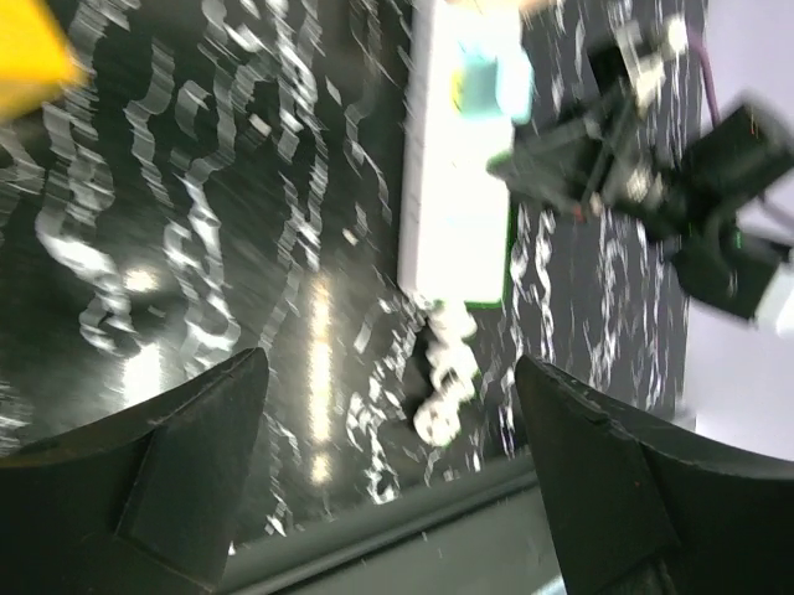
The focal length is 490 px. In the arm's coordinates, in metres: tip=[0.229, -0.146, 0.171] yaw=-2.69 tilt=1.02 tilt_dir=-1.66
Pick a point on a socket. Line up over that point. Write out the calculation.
Socket: pixel (453, 211)
Where the gripper would land: (207, 322)
Error right in the image ≈ 0.165 m
Error up in the image ≈ 0.075 m
Image right, in the arm's axes = (cos(yaw), sin(yaw)) = (cos(-2.69), sin(-2.69)) = (-0.900, -0.436)
Image up, in the arm's axes = (-sin(yaw), cos(yaw)) = (0.436, -0.900)
Move = error right * image right + error up * image up = 0.165 * (-0.900, -0.436) + 0.075 * (0.436, -0.900) = (-0.116, -0.139) m
Goal = tip + move = (0.229, -0.146) + (-0.116, -0.139) = (0.113, -0.285) m
Length of the move = sqrt((-0.116)^2 + (-0.139)^2) = 0.181 m
Lined up to begin with (within 0.02 m)? 0.181 >= 0.02, so no
